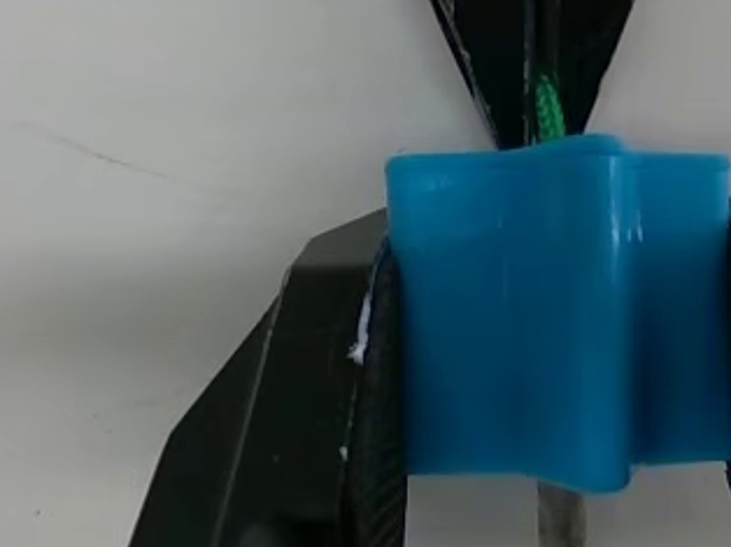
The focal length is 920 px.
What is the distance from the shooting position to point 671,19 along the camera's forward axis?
0.321 ft

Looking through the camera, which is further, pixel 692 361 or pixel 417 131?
pixel 417 131

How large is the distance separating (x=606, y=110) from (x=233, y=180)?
0.136 ft

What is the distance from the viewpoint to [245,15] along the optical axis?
0.101m

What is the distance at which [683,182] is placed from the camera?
0.259 feet

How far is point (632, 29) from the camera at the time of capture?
98mm

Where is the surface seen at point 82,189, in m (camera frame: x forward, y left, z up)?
(0.101, 0.030, 0.009)

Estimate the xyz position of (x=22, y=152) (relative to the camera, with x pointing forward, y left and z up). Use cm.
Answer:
(10.1, 3.7, 1.3)

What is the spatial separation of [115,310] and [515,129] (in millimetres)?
46

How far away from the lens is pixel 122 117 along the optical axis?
0.101m

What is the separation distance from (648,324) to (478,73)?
2.9 centimetres

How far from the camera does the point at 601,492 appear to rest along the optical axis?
7.6cm

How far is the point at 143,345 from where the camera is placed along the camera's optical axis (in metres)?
0.100

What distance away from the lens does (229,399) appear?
0.070 metres

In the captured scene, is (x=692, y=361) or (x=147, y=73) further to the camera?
(x=147, y=73)

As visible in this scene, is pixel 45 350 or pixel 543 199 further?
pixel 45 350

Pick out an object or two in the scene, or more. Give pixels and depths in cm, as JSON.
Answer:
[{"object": "block", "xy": [559, 315], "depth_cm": 7.6}]
